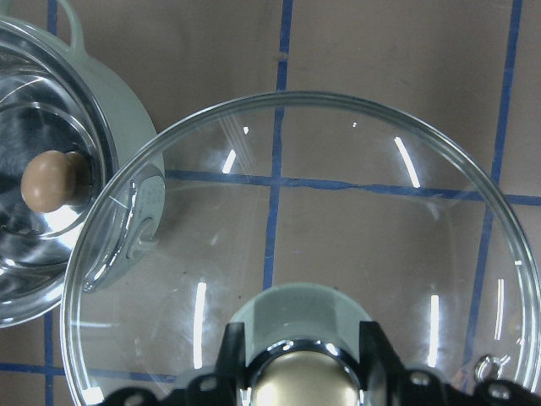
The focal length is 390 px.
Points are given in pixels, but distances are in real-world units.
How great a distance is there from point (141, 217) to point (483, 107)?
0.361m

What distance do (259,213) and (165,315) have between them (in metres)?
0.140

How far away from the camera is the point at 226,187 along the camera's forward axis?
0.414m

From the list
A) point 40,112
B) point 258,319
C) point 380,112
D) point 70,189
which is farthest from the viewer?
point 40,112

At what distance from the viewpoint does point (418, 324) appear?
42.7 cm

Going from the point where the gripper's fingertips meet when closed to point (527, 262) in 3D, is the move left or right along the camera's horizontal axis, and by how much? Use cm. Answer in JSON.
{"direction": "right", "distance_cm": 11.1}

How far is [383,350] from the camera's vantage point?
0.131 metres

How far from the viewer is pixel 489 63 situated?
406mm

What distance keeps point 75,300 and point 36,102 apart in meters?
0.255

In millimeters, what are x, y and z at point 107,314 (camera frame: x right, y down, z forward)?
(-164, 111, 380)

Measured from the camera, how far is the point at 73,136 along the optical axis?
14.83 inches

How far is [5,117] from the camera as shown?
372 millimetres

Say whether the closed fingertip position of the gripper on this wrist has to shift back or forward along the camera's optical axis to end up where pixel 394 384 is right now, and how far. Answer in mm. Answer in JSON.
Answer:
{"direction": "back", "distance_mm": 46}

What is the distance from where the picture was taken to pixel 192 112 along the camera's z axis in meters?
0.414

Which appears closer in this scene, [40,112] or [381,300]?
[40,112]

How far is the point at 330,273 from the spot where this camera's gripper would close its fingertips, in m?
0.280

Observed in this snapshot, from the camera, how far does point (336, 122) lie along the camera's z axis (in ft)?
1.357

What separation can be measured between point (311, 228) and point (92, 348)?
0.247m

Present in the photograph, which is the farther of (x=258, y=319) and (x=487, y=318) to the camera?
(x=487, y=318)

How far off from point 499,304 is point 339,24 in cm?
33.5

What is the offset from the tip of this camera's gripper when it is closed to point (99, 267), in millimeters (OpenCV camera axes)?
(-102, -25, 43)

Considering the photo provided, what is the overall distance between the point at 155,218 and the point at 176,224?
36 mm

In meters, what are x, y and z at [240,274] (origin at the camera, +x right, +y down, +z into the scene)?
(-0.039, 0.081, 0.430)

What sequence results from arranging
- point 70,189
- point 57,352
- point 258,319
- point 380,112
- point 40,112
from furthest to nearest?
point 57,352, point 40,112, point 70,189, point 380,112, point 258,319

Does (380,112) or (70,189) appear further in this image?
(70,189)

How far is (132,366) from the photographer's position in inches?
15.38

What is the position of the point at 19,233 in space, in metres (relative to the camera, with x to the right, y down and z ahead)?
(-0.252, 0.033, 0.384)
